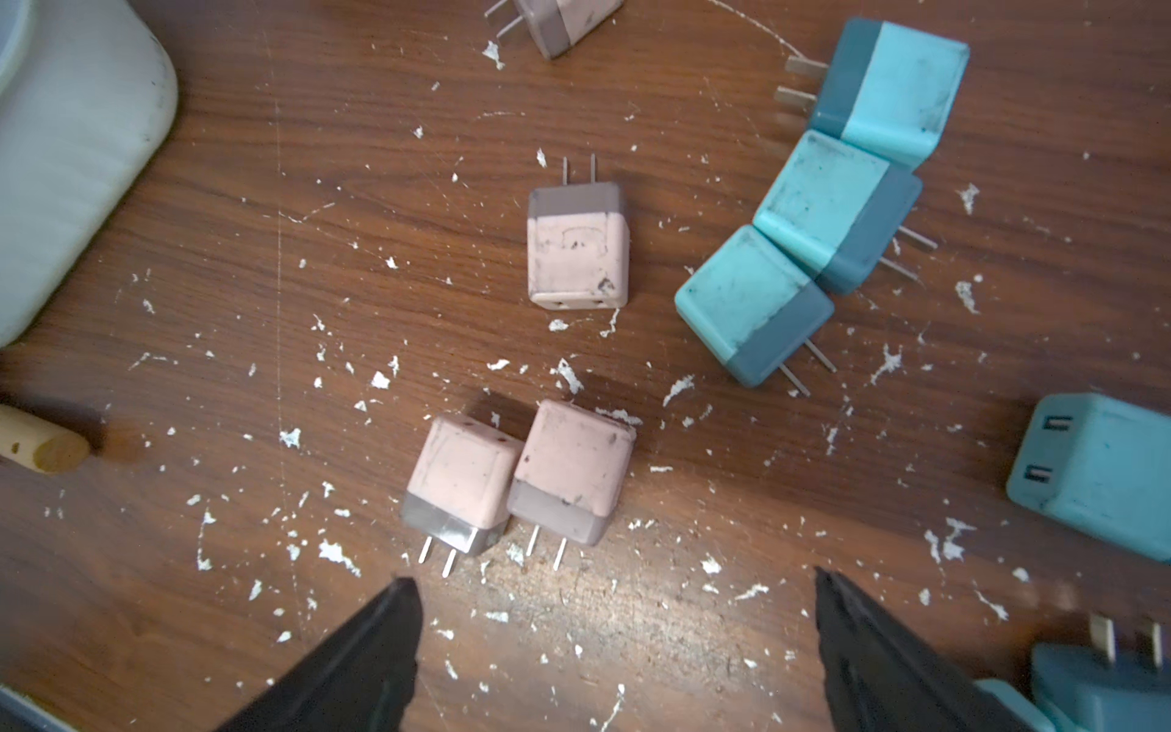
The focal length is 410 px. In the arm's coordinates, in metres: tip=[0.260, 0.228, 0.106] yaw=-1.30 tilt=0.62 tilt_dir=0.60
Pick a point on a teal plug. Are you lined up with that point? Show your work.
Teal plug: pixel (1083, 486)
Where the gripper would land if lowered straight down: (647, 515)
Offset right in the image ≈ 0.143 m
Offset up in the image ≈ 0.021 m
Image right, in the arm's axes = (cos(yaw), sin(yaw)) = (cos(-1.30), sin(-1.30)) = (0.267, -0.964)
Image up, in the arm's axes = (-sin(yaw), cos(yaw)) = (0.964, 0.267)
Move = offset right × image right + offset up × image up = 0.143 × (0.267, -0.964) + 0.021 × (0.964, 0.267) = (0.058, -0.132) m
Goal = tip + move = (0.260, 0.228) + (0.058, -0.132) = (0.318, 0.096) m
Length of the move = √(0.058² + (-0.132)²) = 0.144 m
Lined up (within 0.02 m)? 0.144 ≥ 0.02, so no
